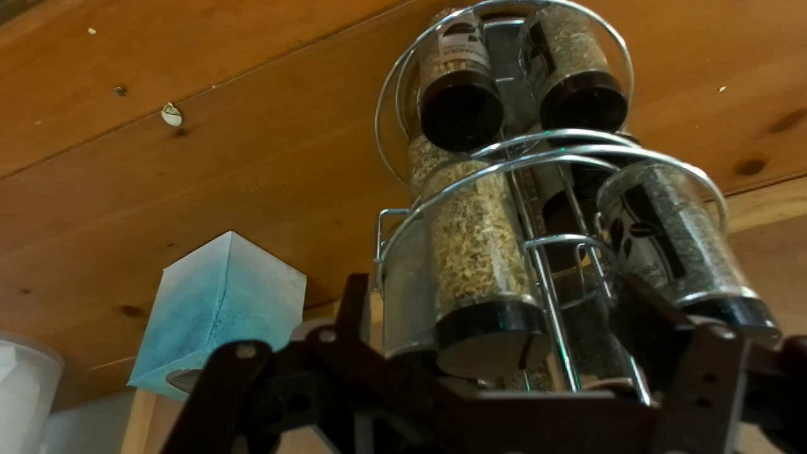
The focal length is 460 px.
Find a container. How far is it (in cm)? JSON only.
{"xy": [488, 330], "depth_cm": 15.9}
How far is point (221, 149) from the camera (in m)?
0.383
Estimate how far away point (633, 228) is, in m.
0.201
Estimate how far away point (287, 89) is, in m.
0.342
